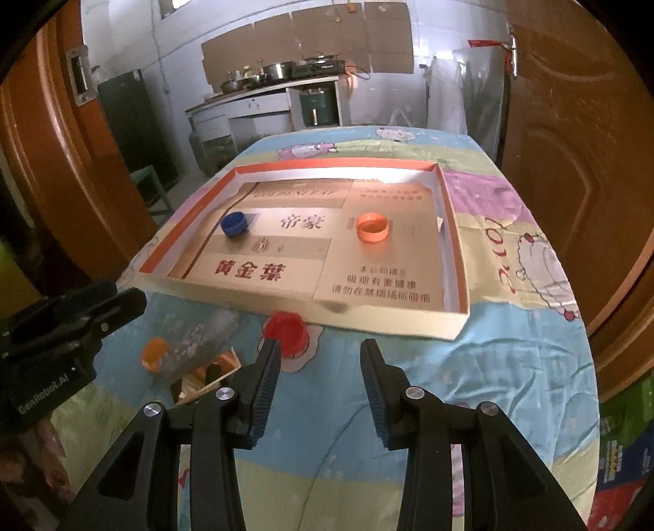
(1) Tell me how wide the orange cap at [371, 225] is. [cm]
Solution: Approximately 3.0 centimeters.
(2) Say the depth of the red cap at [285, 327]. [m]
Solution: It's 0.175 meters away.
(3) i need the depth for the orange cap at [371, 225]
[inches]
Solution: About 9.1 inches from the camera.
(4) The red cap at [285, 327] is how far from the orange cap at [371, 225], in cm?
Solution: Close to 12.4 centimeters.
